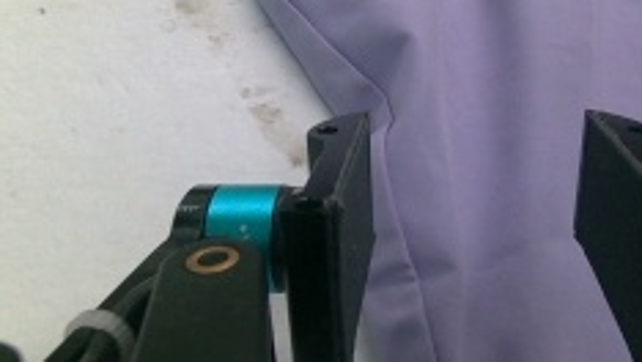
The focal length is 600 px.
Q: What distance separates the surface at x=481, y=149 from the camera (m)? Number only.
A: 0.159
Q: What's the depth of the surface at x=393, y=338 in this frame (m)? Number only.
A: 0.124
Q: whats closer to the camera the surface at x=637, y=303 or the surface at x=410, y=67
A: surface at x=637, y=303
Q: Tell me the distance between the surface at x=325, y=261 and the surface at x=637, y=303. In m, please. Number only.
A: 0.046
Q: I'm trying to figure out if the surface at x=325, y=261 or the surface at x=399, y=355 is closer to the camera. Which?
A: surface at x=325, y=261
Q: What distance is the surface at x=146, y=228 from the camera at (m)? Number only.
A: 0.139
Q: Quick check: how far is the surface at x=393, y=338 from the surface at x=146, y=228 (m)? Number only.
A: 0.059
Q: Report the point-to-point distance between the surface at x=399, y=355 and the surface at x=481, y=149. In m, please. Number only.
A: 0.064
